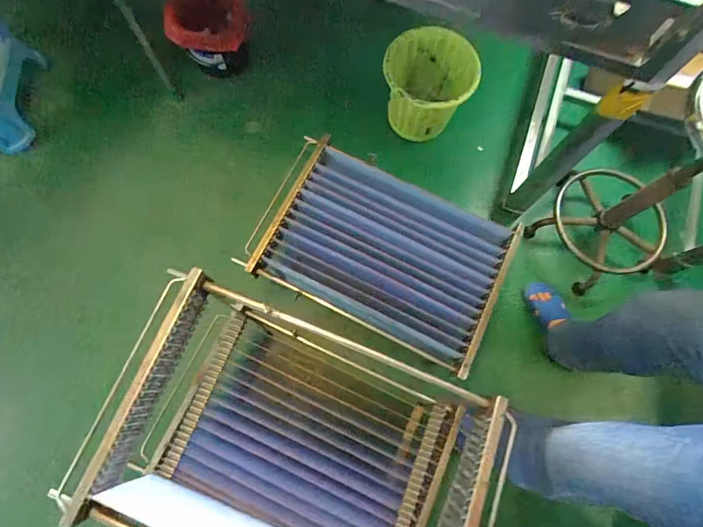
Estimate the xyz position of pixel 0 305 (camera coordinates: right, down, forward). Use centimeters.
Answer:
(-117.8, 13.9, 139.9)

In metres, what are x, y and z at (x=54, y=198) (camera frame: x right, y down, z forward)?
(-0.977, -0.214, 1.371)

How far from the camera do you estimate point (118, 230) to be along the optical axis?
1469 mm

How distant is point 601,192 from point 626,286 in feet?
0.99

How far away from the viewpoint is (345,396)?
0.93 m

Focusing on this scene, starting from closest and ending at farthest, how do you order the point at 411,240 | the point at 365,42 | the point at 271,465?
1. the point at 271,465
2. the point at 411,240
3. the point at 365,42

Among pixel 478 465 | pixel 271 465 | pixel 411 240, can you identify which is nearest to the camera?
pixel 478 465

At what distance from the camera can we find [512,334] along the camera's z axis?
3.977ft

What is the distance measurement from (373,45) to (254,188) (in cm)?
61.4

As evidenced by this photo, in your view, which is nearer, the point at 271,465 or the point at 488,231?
the point at 271,465

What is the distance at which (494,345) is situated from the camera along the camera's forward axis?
3.979 ft

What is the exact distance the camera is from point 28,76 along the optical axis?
1145mm

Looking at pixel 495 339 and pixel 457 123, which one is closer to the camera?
pixel 495 339

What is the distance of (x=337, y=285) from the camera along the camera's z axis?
98.6 cm

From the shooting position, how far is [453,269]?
3.286 ft

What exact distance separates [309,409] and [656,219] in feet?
3.38

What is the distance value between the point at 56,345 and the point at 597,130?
6.255 feet

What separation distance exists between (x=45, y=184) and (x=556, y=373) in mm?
1659

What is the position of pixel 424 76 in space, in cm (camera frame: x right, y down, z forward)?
(24.4, -62.2, 138.8)

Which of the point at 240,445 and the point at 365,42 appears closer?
the point at 240,445

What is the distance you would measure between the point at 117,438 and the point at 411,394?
585mm

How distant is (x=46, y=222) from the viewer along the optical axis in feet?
4.59

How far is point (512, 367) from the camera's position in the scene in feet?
3.89
